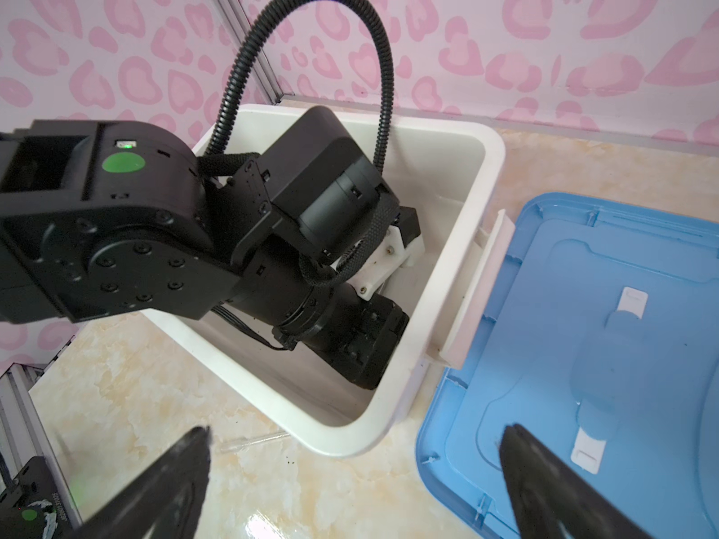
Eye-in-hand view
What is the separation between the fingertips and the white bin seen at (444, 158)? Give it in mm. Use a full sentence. The Euclidean distance from the gripper fingertips to the white bin seen at (444, 158) is 227 millimeters.
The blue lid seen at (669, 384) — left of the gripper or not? no
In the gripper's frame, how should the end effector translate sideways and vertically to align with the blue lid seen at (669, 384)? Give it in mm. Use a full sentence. In gripper coordinates, pointing the fingers straight at the blue lid seen at (669, 384) calls for a shift of 266 millimeters to the right and 105 millimeters down.
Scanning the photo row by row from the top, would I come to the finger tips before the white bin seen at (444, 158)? No.
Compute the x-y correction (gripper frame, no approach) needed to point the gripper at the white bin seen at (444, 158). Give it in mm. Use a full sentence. In the tool frame, pointing the fingers straight at the white bin seen at (444, 158) calls for a shift of 80 millimeters to the right and 52 millimeters up.
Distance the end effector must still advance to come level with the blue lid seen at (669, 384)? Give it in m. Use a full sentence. The forward distance from the fingertips along the gripper's pointing direction to the blue lid seen at (669, 384) is 0.120 meters.
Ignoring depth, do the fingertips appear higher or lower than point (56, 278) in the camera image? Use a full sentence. In the camera image, the fingertips appear lower than point (56, 278).
